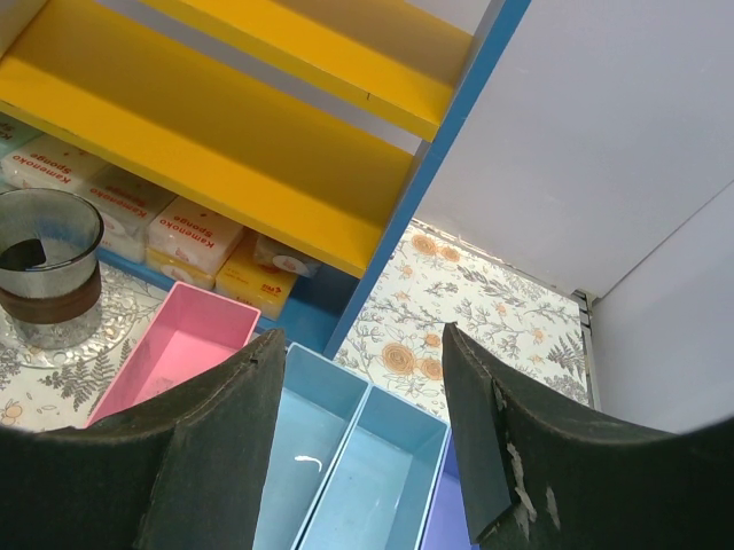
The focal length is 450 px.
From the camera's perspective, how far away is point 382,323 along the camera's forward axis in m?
0.517

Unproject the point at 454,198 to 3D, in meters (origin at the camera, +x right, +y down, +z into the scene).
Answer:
(0.127, -0.118, 0.654)

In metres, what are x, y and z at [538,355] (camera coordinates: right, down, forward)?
(0.217, 0.096, 0.570)

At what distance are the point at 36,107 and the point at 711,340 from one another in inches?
26.42

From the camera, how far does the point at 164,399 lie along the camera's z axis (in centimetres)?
8.8

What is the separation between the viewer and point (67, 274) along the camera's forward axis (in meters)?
0.310

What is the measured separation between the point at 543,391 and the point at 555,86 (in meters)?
0.536

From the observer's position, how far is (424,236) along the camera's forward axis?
65.0cm

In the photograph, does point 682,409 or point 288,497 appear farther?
point 682,409

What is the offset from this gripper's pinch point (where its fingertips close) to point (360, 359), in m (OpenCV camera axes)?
(-0.006, 0.064, 0.325)

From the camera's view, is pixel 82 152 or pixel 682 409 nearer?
pixel 82 152

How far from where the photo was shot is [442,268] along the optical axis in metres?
0.617

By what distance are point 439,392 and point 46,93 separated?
449 mm

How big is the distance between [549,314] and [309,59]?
1.656 feet

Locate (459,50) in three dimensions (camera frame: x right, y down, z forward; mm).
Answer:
(69, -173, 338)

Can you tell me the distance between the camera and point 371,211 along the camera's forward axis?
0.406 metres

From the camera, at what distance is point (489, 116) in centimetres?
56.7

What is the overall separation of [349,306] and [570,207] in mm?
397

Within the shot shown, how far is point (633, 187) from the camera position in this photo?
57.9cm

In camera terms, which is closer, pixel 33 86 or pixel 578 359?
pixel 33 86

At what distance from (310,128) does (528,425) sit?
43.2 centimetres

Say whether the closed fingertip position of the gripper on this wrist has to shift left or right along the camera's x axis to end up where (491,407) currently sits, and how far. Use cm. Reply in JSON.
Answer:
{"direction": "right", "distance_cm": 2.7}

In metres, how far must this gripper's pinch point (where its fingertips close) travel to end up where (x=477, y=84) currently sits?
0.168

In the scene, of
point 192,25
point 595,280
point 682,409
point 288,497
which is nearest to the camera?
point 192,25

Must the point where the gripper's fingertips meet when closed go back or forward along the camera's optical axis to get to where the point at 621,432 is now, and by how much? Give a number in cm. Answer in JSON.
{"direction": "back", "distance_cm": 8.4}

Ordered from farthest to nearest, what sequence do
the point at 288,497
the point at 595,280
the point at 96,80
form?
the point at 595,280, the point at 96,80, the point at 288,497

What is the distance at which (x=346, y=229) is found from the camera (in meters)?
0.379
